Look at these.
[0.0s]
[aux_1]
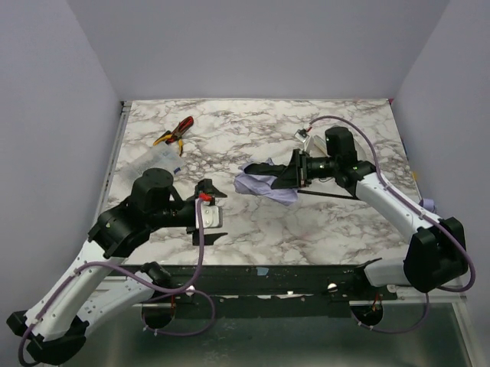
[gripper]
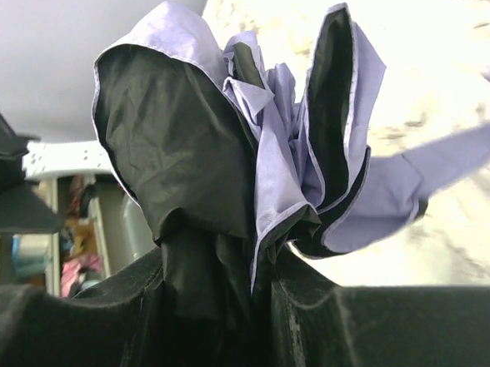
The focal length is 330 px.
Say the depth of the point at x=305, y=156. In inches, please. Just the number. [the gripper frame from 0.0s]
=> 4.4
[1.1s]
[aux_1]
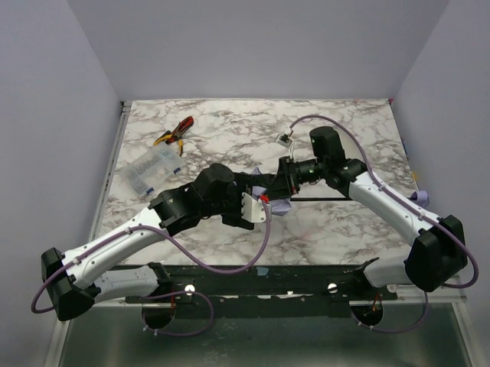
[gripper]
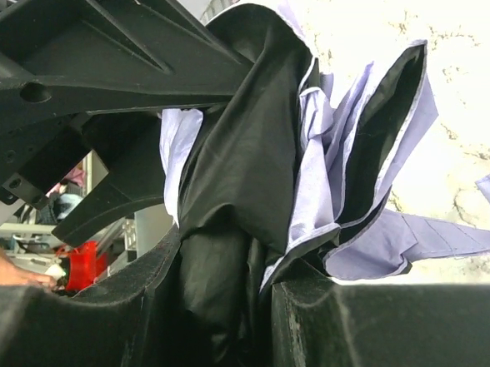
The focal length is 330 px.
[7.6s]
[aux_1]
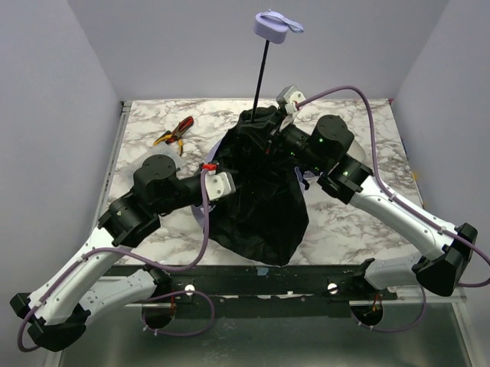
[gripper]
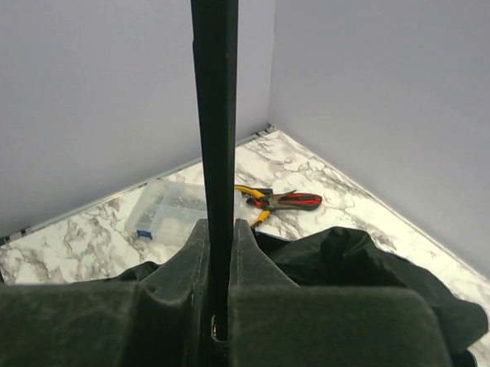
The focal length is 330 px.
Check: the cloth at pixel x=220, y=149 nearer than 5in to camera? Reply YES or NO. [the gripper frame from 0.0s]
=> YES
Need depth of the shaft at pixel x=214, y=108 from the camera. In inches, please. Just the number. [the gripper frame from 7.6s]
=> 2.7
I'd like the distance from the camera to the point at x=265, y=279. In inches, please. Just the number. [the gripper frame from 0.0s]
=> 3.3
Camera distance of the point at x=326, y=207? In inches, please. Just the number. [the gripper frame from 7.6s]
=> 27.8
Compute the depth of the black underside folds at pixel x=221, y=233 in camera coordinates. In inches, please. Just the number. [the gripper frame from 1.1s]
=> 3.7
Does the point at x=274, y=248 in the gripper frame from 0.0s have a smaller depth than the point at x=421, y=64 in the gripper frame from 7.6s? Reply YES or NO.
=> YES
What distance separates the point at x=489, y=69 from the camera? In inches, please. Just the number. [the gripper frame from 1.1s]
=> 10.8
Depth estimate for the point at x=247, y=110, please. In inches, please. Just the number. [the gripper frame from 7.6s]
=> 35.0
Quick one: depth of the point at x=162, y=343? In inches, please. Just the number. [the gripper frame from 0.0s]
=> 2.9
